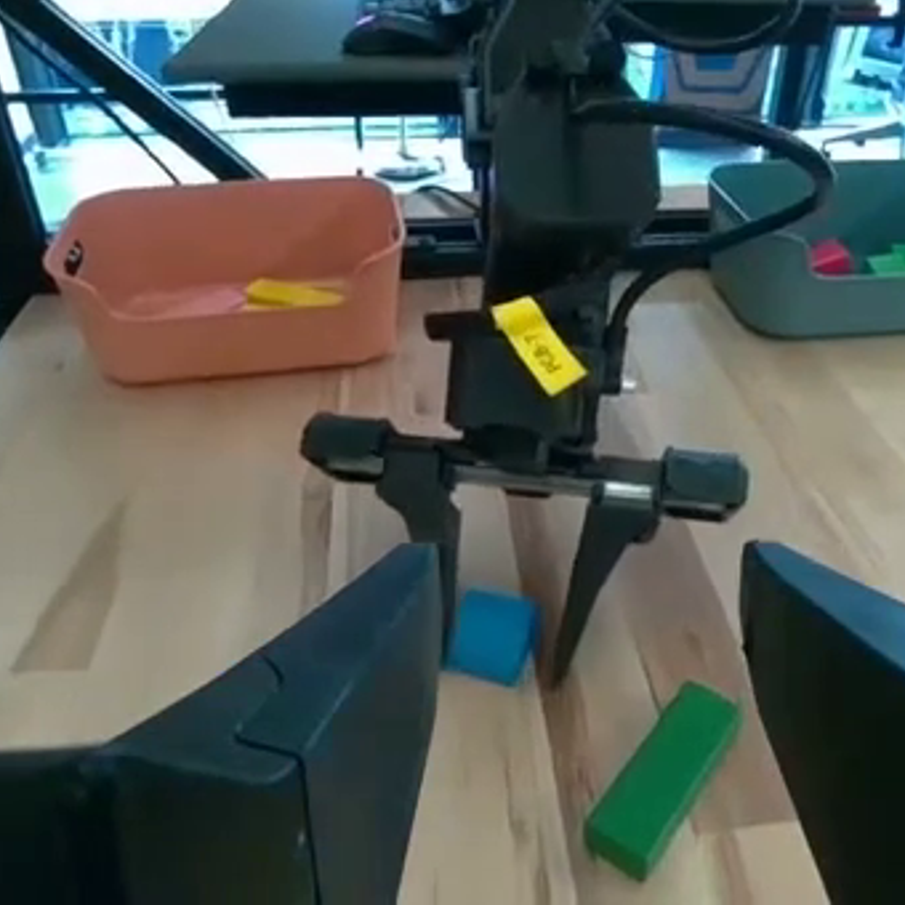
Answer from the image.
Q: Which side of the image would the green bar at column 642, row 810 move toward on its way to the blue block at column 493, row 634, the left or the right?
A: left
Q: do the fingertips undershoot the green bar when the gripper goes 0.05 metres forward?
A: yes
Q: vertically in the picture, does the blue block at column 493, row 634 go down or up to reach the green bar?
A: down
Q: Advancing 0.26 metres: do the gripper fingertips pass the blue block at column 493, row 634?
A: yes
